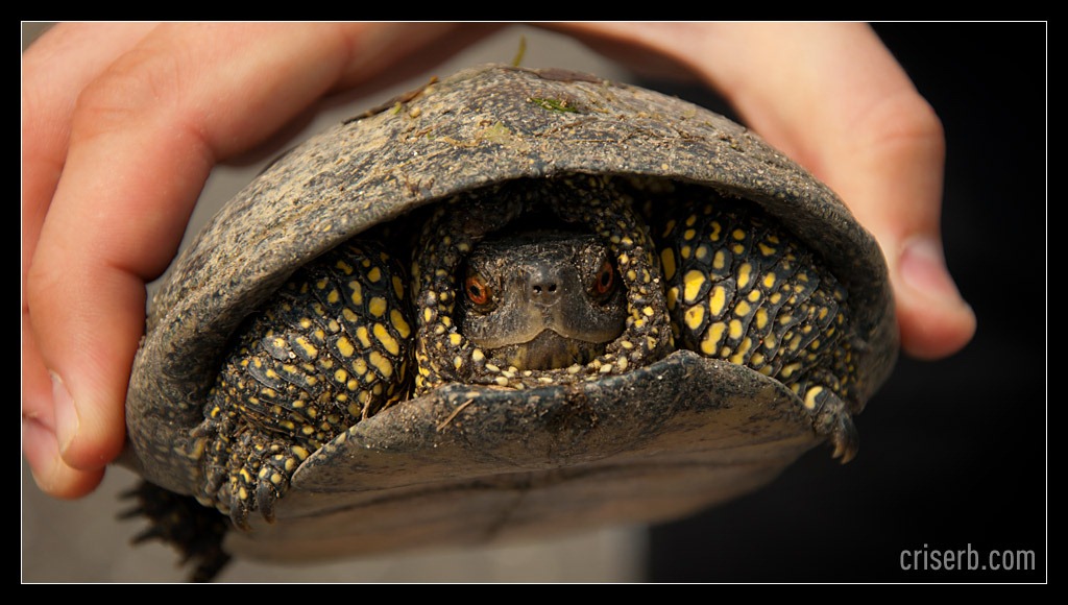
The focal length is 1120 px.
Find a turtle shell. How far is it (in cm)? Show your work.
Pixel: (490, 429)
Edge pixels: (132, 370), (886, 279)
Apparent span = sqrt((886 - 132)^2 + (370 - 279)^2) = 759 px
Physical span ≈ 11.2 cm
Depth = focal length * physical span / apparent span = 1120 * 11.2 / 759 = 16.5 cm
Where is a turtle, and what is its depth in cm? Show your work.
Pixel: (499, 327)
Edge pixels: (130, 401), (878, 251)
Apparent span = sqrt((878 - 130)^2 + (401 - 251)^2) = 763 px
Physical span ≈ 11.4 cm
Depth = focal length * physical span / apparent span = 1120 * 11.4 / 763 = 16.7 cm
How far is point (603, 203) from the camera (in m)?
0.166
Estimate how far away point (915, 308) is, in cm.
22.3
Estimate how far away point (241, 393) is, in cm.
16.7
